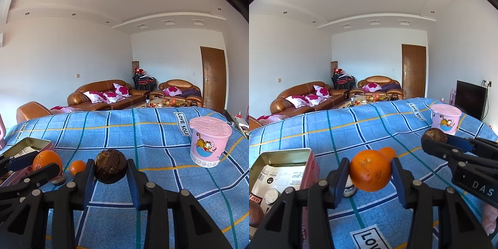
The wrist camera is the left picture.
<question>What's the grasp width for the brown fruit at [111, 166] in cm?</question>
<answer>3.1 centimetres.</answer>
<question>how far away is the brown fruit at [111, 166] from the camera in this shot
Give it in cm.</question>
<answer>10.4 centimetres.</answer>
